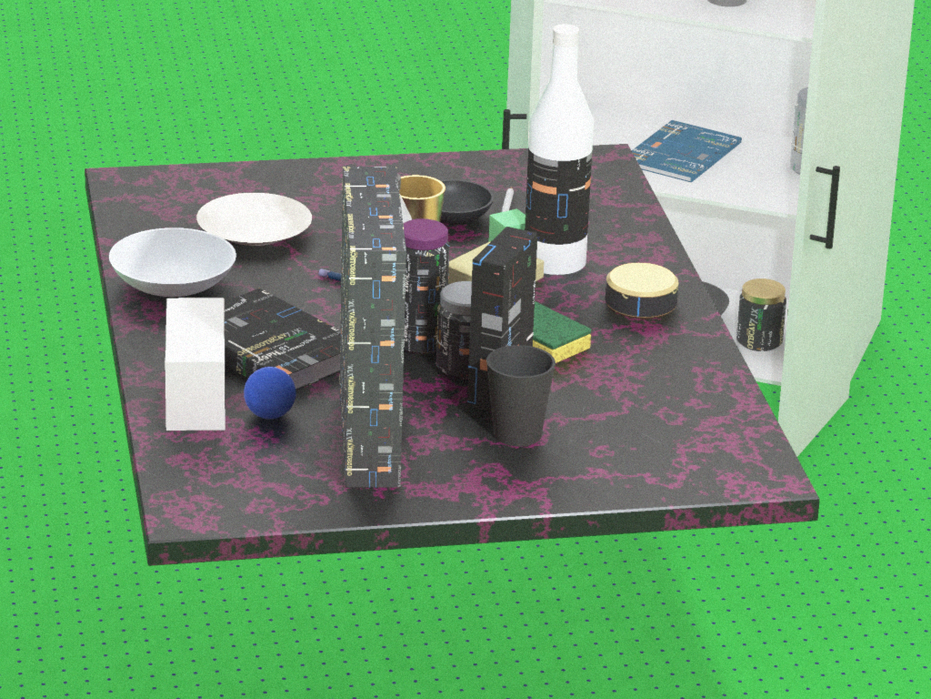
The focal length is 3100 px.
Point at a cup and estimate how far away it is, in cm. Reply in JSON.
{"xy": [519, 392], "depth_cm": 331.8}
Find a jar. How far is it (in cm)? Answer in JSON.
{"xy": [424, 282], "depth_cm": 348.8}
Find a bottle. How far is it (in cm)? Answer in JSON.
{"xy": [560, 162], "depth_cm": 365.9}
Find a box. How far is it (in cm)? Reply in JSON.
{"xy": [372, 326], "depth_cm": 318.1}
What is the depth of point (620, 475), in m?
3.311
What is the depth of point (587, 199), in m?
3.708
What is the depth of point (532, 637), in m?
4.323
